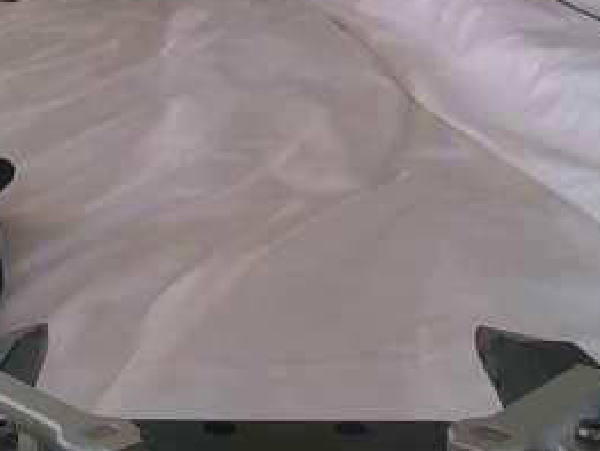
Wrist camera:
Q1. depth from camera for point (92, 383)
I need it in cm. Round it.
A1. 40 cm.

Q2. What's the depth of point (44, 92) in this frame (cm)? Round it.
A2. 86 cm.

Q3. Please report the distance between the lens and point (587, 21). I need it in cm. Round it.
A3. 77 cm.

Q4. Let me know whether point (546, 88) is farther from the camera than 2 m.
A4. No.

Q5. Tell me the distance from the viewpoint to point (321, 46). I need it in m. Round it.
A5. 0.99 m.

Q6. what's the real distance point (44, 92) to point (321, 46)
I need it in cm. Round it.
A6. 31 cm.

